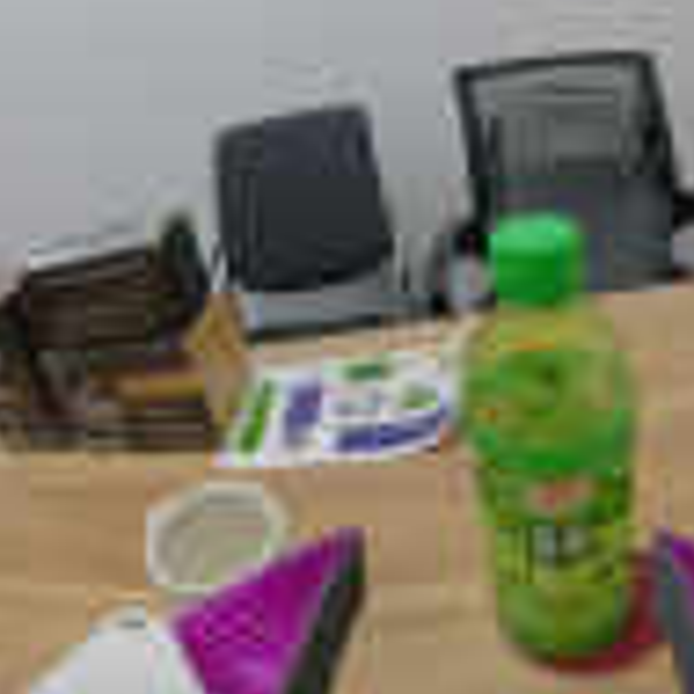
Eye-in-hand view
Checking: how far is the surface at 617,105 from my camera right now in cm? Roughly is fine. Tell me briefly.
The depth is 103 cm.
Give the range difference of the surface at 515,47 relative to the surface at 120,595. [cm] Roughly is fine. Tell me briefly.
102 cm farther.
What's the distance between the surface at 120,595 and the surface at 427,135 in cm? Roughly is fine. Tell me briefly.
approx 138 cm
